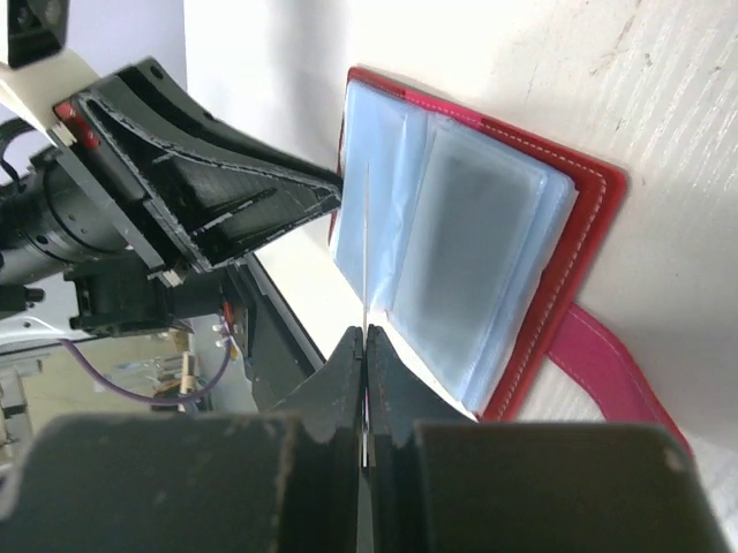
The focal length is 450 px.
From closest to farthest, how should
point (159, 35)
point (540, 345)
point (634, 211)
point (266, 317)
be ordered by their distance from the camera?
point (634, 211)
point (540, 345)
point (266, 317)
point (159, 35)

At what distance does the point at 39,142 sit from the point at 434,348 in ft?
2.264

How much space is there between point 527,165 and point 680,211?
43 mm

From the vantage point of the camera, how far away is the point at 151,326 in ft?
1.495

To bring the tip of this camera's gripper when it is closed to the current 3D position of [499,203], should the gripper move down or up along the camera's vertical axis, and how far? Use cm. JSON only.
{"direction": "up", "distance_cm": 4.3}

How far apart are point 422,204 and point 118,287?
14.48 inches

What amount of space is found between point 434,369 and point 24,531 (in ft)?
0.543

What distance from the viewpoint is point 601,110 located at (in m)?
0.123

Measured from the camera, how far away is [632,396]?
0.393 ft

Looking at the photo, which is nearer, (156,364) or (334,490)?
(334,490)

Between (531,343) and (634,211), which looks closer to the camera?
(634,211)

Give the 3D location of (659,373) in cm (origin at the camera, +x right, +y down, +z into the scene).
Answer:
(7.7, 2.4, 11.8)

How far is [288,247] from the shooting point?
34.7cm

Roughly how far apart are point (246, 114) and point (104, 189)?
220 mm

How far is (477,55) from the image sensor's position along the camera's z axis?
0.158 m

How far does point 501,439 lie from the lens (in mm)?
33

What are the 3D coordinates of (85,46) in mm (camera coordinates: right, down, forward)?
(-385, -320, 603)

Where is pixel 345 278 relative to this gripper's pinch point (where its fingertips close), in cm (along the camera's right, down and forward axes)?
(-1.3, -2.0, 11.5)

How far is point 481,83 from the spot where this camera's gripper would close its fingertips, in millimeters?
98

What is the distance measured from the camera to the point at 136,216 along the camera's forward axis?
21.8cm

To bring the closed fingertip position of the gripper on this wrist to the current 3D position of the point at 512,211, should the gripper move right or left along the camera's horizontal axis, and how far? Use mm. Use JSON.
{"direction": "right", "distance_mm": 46}

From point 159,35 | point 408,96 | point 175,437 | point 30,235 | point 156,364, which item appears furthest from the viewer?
point 156,364

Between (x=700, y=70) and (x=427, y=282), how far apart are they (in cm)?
10.9

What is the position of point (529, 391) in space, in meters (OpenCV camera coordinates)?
(0.055, 0.038, 0.156)

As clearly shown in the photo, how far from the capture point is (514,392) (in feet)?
0.524

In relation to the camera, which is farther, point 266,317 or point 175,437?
point 266,317

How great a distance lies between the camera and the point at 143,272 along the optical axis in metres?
0.448
